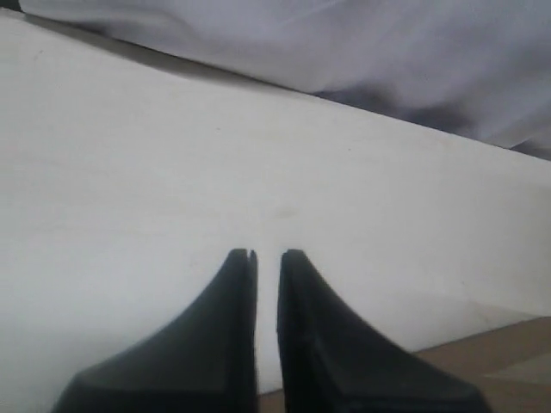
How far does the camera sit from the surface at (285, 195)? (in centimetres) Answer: 36.0 cm.
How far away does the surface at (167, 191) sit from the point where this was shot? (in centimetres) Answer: 32.9 cm.
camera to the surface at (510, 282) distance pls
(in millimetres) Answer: 395 mm.
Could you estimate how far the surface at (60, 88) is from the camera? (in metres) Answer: 0.334 m.
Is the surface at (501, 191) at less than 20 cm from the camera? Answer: No.
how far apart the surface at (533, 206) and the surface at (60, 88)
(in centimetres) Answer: 45.5 cm.
